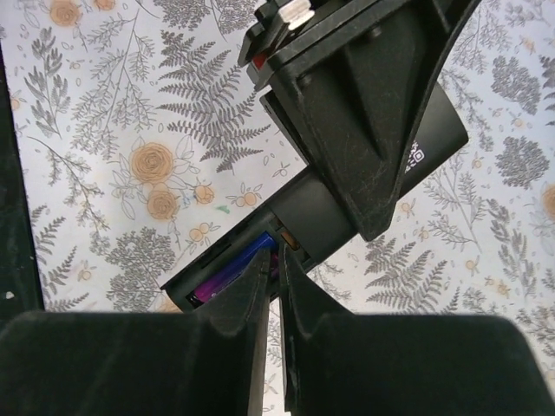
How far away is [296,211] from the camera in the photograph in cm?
14.6

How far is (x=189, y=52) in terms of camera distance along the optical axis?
339 mm

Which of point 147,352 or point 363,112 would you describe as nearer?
point 147,352

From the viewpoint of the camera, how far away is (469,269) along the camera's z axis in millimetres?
342

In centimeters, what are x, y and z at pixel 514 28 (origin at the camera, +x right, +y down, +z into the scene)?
(27.3, -21.2, 38.8)

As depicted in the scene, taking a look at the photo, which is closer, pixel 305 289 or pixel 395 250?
pixel 305 289

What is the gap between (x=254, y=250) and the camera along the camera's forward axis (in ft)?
0.478

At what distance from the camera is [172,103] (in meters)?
0.330

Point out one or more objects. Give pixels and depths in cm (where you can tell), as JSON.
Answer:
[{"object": "long black remote control", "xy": [314, 213], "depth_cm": 14.7}, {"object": "blue battery", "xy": [227, 274]}]

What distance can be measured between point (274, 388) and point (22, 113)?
1.124 feet

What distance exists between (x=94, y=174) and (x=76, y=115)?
0.197 ft

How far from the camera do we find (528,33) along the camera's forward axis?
0.389 metres

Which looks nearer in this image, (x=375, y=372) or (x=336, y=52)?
(x=375, y=372)

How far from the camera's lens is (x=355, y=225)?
0.480 feet

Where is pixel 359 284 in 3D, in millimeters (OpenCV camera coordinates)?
(78, 70, 327)

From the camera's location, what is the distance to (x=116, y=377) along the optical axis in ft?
0.101

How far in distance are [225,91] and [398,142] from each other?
0.798 feet

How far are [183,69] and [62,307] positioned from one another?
0.247 metres
